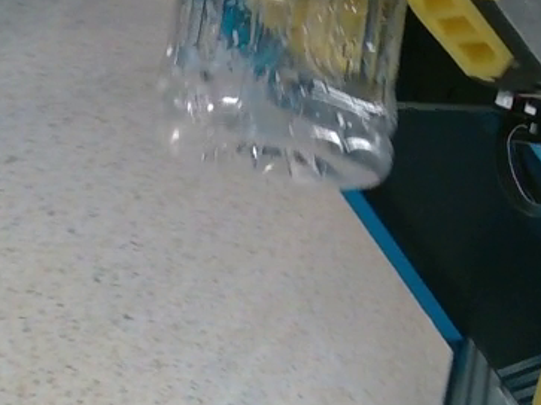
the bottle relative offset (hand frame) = right 8 mm, up 27 mm, forward 78 mm
